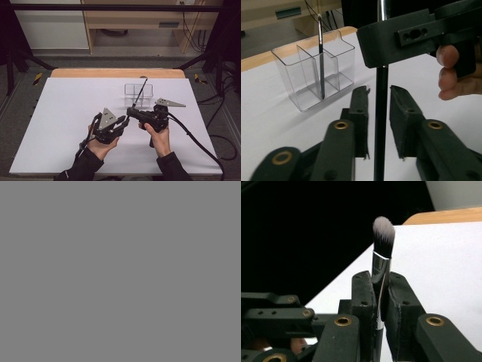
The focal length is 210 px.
Q: How far is it from the makeup brush seen at (x=383, y=234) over to the surface at (x=383, y=284)?
A: 4 centimetres B: 2 centimetres C: 14 centimetres D: 8 centimetres
A: B
Q: What's the 3D distance the surface at (x=254, y=226) to the surface at (x=438, y=257)?
A: 170 centimetres B: 100 centimetres C: 59 centimetres D: 35 centimetres
A: B
Q: i need the depth for the makeup brush seen at (x=383, y=234)
A: 9 centimetres B: 36 centimetres C: 74 centimetres D: 18 centimetres
A: A
Q: which one closer to camera, the surface at (x=345, y=358) or the surface at (x=254, y=226)?
A: the surface at (x=254, y=226) B: the surface at (x=345, y=358)
A: B
Q: In this image, which is closer: the surface at (x=248, y=256) or the surface at (x=437, y=293)?
A: the surface at (x=248, y=256) B: the surface at (x=437, y=293)
A: B
Q: Which one is more distant from the lens: the surface at (x=383, y=284) or the surface at (x=438, y=257)?
A: the surface at (x=383, y=284) B: the surface at (x=438, y=257)
A: B
